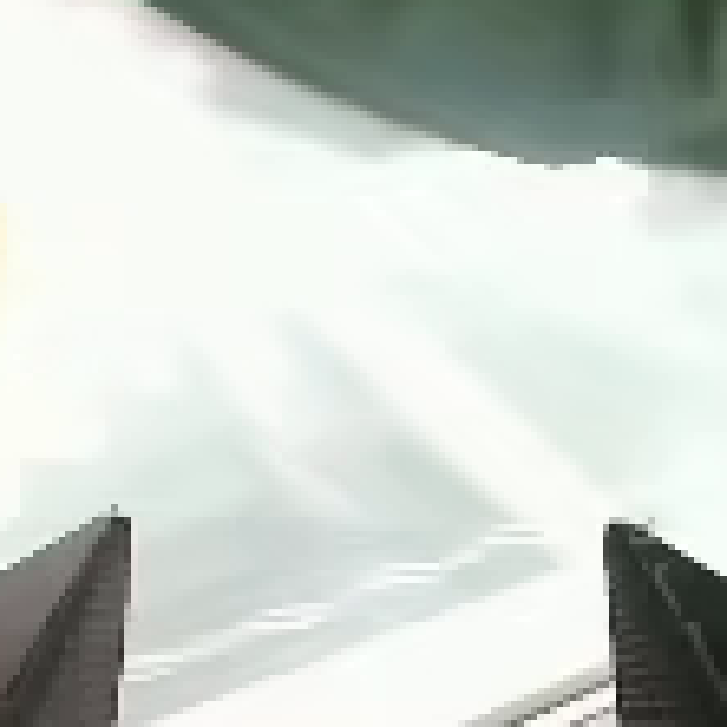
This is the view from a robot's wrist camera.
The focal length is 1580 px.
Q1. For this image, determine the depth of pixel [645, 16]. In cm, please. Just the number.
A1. 32.3

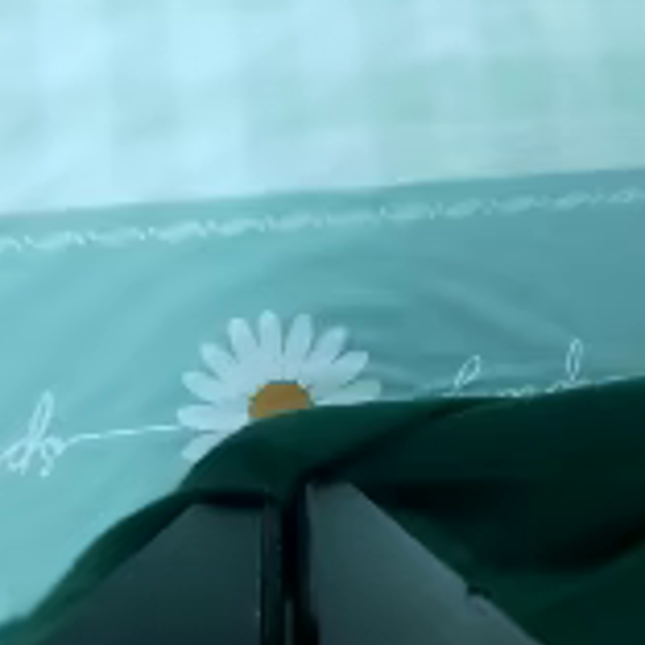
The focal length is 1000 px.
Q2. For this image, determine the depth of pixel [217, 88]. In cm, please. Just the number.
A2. 60.2

